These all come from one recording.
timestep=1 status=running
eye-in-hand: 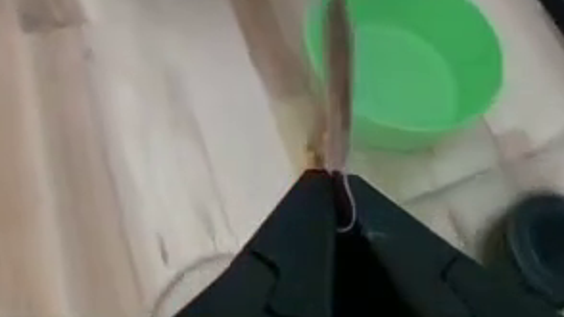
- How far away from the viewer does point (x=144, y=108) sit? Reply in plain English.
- The depth is 36.3 cm.
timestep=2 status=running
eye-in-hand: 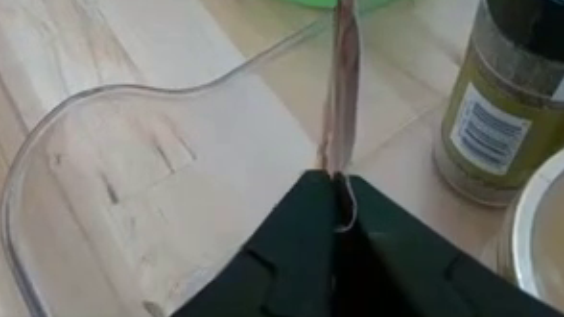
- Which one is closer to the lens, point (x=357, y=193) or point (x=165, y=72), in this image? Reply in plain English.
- Going with point (x=357, y=193).
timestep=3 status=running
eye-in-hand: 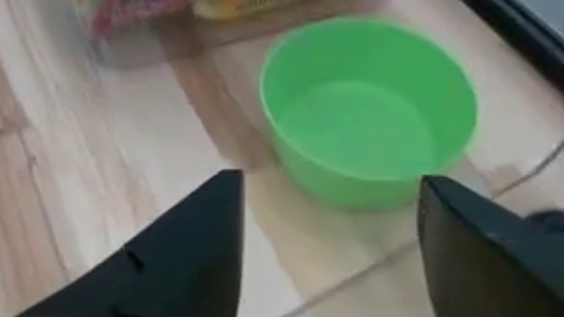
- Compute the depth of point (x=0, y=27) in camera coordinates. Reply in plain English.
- The camera is 41.2 cm from point (x=0, y=27).
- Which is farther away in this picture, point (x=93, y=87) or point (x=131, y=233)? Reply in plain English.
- Point (x=93, y=87) is more distant.
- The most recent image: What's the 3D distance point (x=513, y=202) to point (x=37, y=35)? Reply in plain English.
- 31.8 cm
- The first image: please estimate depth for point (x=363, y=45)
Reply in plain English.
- Its depth is about 40.3 cm.
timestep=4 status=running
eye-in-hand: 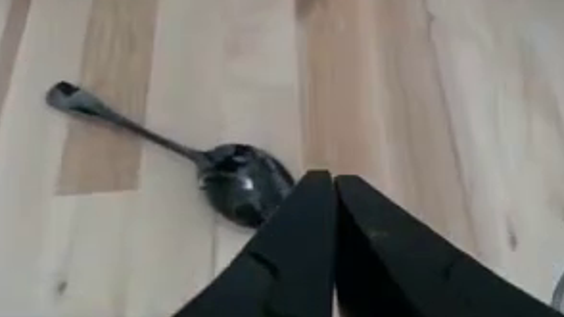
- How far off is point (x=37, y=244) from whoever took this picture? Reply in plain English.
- 32.3 cm, roughly.
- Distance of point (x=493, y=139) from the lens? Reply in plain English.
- 31.4 cm or so.
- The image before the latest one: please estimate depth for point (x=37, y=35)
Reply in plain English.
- Depth: 41.1 cm.
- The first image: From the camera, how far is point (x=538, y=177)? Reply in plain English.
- 38.2 cm or so.
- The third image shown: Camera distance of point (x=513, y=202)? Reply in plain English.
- Around 35.6 cm.
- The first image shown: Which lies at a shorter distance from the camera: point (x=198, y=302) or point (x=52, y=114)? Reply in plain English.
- That's point (x=198, y=302).
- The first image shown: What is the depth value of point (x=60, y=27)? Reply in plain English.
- Roughly 37.9 cm from the viewpoint.
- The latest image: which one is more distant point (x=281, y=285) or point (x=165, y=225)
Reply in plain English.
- My answer is point (x=165, y=225).
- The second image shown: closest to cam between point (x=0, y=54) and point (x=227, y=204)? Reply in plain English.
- Point (x=227, y=204), by the look of it.
